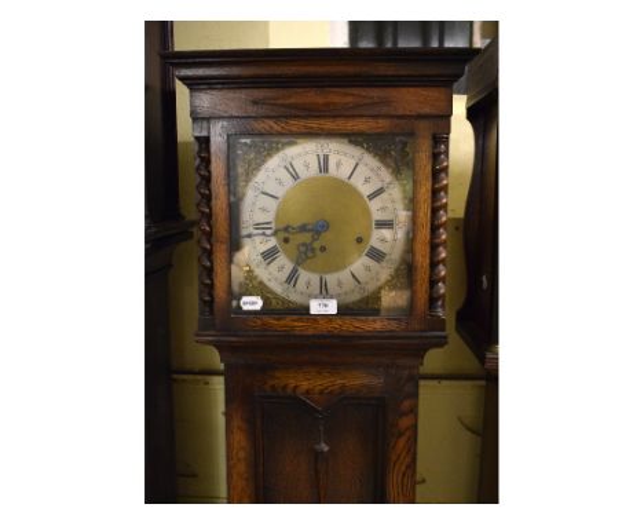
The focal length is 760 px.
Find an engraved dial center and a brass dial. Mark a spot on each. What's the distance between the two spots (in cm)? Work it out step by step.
Engraved dial center: at (330, 221), depth ≈ 111.0 cm
Brass dial: at (322, 222), depth ≈ 111.1 cm
Gap in the image plane ≈ 1.2 cm
Depth gap = 111.1 − 111.0 = 0.1 cm
Total distance = √(gap in the image plane² + depth gap²) = √(1.2² + 0.1²) = 1.2 cm
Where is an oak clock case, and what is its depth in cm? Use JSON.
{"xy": [325, 238], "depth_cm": 111.4}
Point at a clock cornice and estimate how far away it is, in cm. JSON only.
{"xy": [317, 62], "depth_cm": 105.7}
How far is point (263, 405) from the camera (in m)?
1.163
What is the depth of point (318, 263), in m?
1.118
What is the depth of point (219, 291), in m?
1.114
